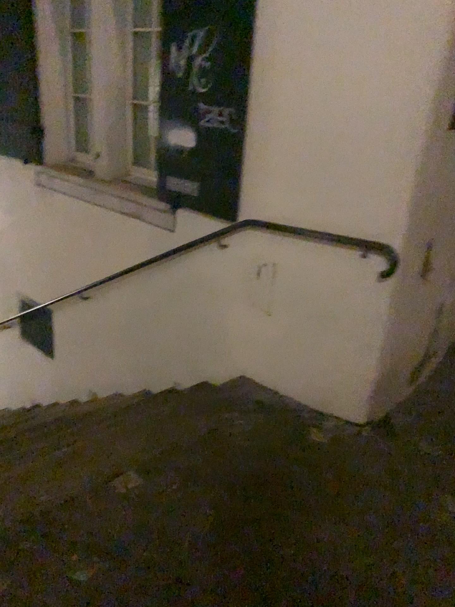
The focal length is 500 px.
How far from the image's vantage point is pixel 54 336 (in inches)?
175

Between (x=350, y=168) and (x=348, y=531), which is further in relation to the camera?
(x=350, y=168)

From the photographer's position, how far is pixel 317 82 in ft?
6.98

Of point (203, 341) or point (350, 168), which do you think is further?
point (203, 341)

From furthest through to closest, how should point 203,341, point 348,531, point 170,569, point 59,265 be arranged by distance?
point 59,265, point 203,341, point 348,531, point 170,569

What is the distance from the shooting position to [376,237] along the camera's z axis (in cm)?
211

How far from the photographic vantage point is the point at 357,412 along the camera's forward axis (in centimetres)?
235

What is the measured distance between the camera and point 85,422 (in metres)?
2.96

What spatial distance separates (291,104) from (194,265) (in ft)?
3.61

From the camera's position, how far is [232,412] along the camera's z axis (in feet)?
8.03

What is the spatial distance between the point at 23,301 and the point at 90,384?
1.25 meters

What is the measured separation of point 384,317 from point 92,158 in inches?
101

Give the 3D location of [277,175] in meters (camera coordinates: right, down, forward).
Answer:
(0.24, -0.58, 2.39)

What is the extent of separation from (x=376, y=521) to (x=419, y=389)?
990 millimetres

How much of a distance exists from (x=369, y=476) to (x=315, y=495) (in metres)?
0.27

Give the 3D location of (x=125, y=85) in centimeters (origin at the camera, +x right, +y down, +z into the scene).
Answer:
(-65, -136, 324)

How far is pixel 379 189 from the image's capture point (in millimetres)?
2047

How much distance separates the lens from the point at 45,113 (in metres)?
3.63

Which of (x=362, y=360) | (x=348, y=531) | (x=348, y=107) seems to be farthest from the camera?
(x=362, y=360)

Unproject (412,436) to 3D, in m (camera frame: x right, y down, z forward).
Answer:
(0.84, 0.63, 2.27)

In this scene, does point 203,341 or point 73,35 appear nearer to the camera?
point 203,341

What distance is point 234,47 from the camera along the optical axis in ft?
7.72

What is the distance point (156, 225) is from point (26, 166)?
61.6 inches
